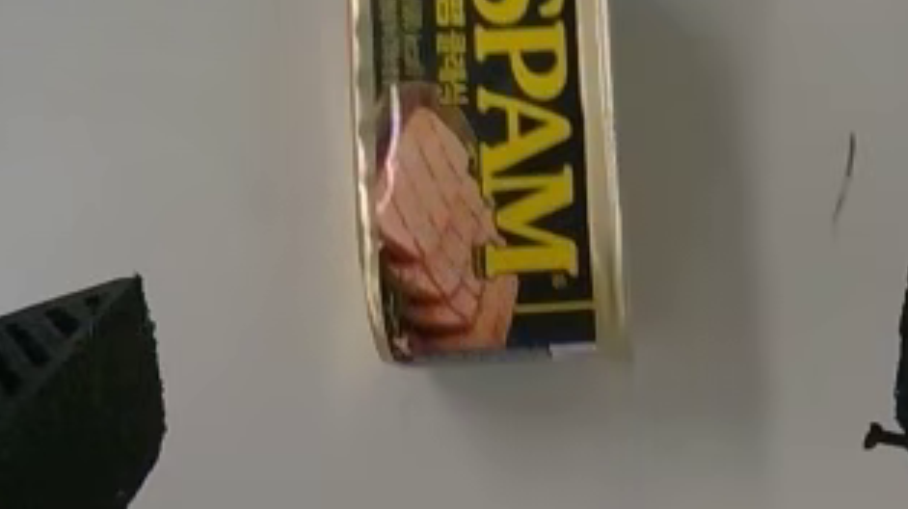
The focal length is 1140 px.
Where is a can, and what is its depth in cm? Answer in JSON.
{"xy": [478, 41], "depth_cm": 21.9}
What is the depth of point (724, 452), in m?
0.266
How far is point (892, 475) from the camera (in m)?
0.267
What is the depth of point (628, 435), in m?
0.265
